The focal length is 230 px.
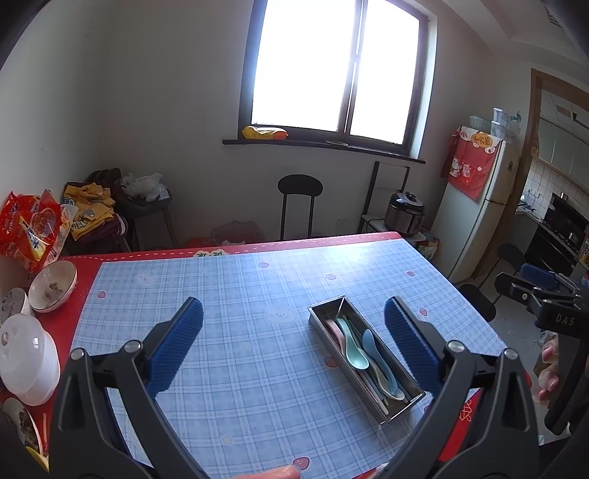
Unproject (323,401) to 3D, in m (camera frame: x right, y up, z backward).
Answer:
(0.049, -0.279, -0.311)

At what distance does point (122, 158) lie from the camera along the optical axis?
0.928 m

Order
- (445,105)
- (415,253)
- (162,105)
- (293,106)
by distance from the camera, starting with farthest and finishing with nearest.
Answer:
(445,105), (293,106), (162,105), (415,253)

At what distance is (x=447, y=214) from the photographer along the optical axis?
168.2 cm

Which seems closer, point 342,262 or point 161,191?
point 342,262

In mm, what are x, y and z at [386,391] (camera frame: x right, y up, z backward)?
(163, -273, -310)

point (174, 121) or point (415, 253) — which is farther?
point (174, 121)

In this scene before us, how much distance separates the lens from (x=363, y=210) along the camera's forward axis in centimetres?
168.9

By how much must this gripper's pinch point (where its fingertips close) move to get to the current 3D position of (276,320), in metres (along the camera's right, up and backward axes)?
(-0.038, -0.140, -0.325)

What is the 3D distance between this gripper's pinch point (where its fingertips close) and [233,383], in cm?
30.6

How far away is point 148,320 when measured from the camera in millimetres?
390

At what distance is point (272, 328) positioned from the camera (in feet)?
1.431

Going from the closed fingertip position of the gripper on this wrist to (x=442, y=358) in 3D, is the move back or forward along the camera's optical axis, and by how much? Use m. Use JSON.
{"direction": "back", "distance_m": 0.072}

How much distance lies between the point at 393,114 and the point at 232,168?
130.4 cm

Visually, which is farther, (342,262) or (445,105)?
(445,105)

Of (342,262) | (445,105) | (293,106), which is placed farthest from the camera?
(445,105)

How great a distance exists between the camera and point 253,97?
1104mm

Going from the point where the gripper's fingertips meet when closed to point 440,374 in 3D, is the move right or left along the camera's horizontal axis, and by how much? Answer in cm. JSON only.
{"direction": "right", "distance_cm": 5.2}

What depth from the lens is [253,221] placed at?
1414mm

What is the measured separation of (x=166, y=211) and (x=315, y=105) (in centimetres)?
111.7

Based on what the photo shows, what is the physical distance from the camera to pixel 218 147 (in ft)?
3.673

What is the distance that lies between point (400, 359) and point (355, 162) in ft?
4.316

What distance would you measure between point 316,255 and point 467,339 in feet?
1.665

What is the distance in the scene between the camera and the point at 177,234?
1267 millimetres

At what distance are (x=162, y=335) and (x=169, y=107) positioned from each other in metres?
1.252

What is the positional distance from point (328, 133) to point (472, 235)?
1407mm

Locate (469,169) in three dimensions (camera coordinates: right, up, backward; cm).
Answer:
(142.9, 55.2, -137.5)
